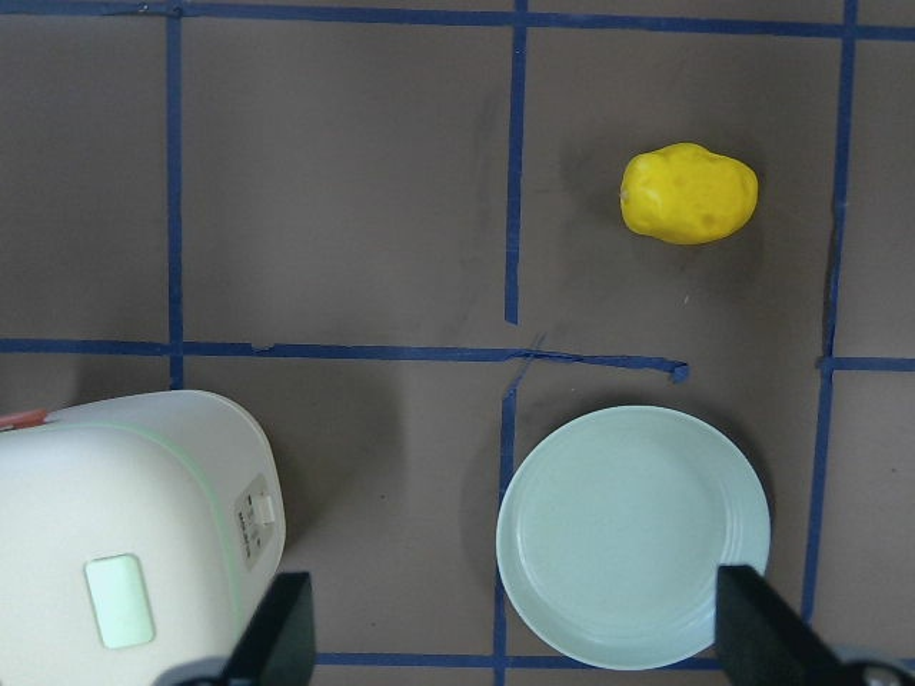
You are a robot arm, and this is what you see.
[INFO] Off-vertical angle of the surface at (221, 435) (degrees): 4 degrees
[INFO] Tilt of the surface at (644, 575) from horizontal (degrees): 1 degree
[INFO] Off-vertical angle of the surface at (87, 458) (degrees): 54 degrees
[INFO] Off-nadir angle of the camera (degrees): 6 degrees
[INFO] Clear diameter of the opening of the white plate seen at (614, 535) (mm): 189mm
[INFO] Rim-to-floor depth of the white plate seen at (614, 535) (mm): 17mm
